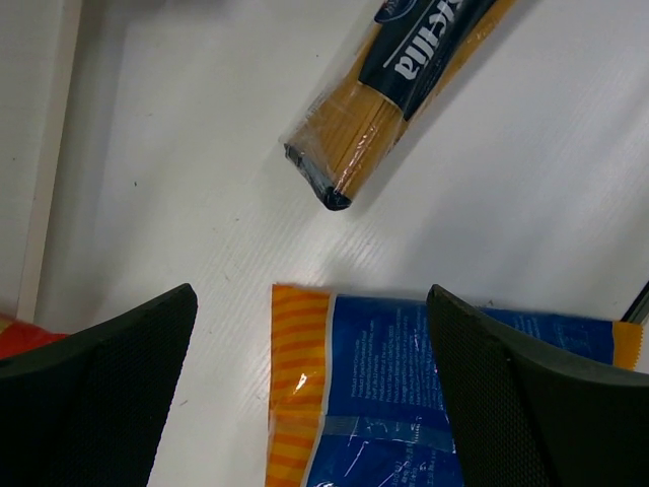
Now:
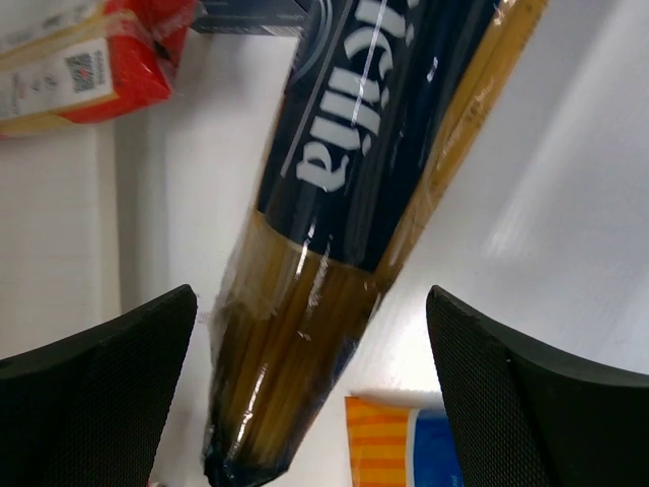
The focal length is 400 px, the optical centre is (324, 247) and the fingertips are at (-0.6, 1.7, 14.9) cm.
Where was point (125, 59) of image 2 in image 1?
out of view
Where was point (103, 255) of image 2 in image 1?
[51, 114]
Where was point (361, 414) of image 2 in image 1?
[286, 295]
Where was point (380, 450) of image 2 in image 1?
[303, 319]
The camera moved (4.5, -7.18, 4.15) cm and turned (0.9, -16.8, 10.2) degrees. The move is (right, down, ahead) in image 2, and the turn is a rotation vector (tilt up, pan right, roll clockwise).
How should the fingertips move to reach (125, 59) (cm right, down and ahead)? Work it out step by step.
Same point in image 1: out of view, so can't triangulate
Depth by eye ≈ 24.1 cm
Right of the camera ≈ -12.2 cm
Down from the camera ≈ -11.5 cm
Offset = (right, down, depth) − fingertips = (-12.2, -11.5, 24.1) − (-0.6, 1.7, 14.9) = (-11.6, -13.2, 9.2) cm
Is that point where the fingertips would close? no
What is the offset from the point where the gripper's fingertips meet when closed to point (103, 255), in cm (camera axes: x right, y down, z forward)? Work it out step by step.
Same point in image 1: (51, 114)
Lens distortion: small
Without the rotation = (51, 114) rotated by (-0.9, 16.8, -10.2) degrees = (183, 173)
Disparity in y = 173 − 255 = -82 px
Pixels from centre = 173 − 247 = -74 px
Depth = (focal length × move down − pixels from centre × move ahead) / disparity = (400 × (-7.18) − (-74) × 4.15) / (-82) = (-2872 − (-307.1)) / (-82) = -2564.9 / (-82) = 31.3 cm
Right of the camera ≈ -17.5 cm
Down from the camera ≈ 0.6 cm
Offset = (right, down, depth) − fingertips = (-17.5, 0.6, 31.3) − (-0.6, 1.7, 14.9) = (-16.9, -1.1, 16.4) cm
Is that point where the fingertips would close? no
